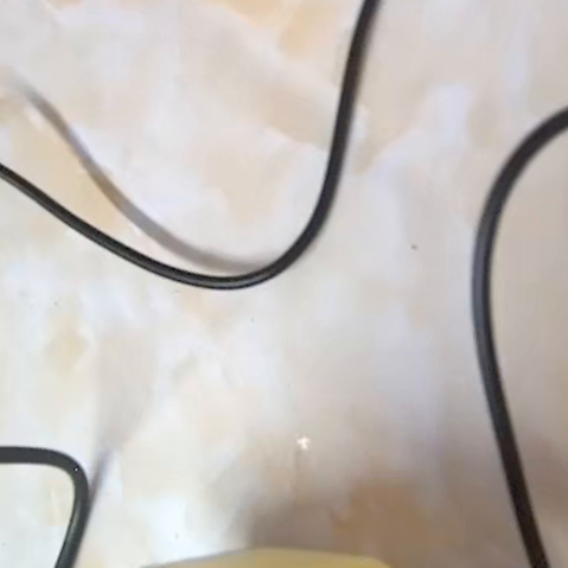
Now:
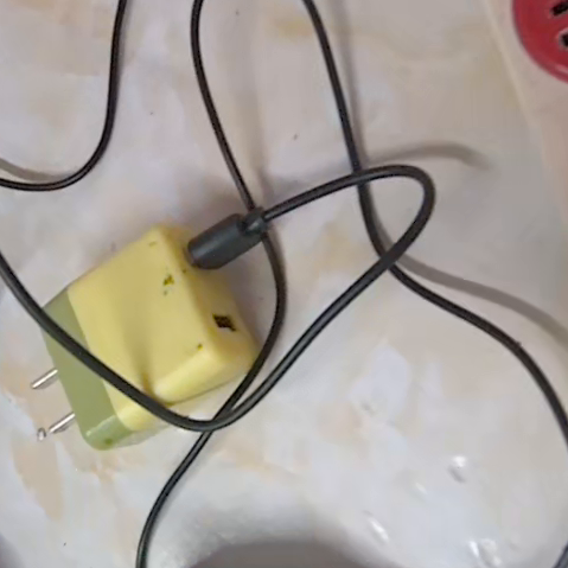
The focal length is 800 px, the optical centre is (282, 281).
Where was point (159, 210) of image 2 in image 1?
[394, 405]
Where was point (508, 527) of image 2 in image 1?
out of view
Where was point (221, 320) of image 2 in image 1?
out of view
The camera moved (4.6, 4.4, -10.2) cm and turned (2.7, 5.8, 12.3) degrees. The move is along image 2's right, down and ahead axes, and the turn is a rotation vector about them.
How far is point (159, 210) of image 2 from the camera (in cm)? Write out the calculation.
Same point in image 1: (394, 405)
Lens distortion: small, but non-square pixels can throw off triangulation
Depth ≈ 23.4 cm
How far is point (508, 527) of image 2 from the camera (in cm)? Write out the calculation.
Same point in image 1: out of view, so can't triangulate
Depth ≈ 18.7 cm
